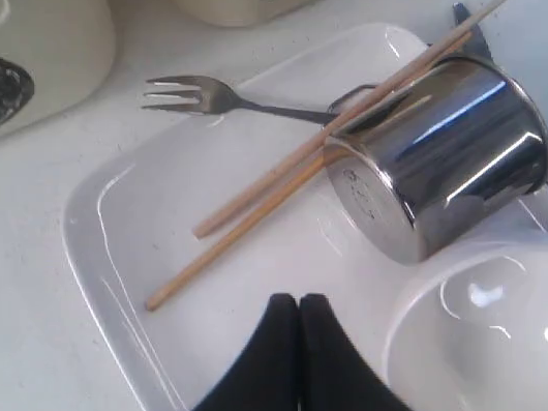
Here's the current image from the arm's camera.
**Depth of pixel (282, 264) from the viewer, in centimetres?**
27.1 cm.

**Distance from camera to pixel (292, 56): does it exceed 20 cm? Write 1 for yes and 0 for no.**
1

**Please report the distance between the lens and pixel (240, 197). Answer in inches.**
11.0 in.

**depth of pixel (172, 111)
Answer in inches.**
11.7 in.

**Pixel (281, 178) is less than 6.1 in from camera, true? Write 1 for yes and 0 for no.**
0

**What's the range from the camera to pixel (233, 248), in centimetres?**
27.2 cm.

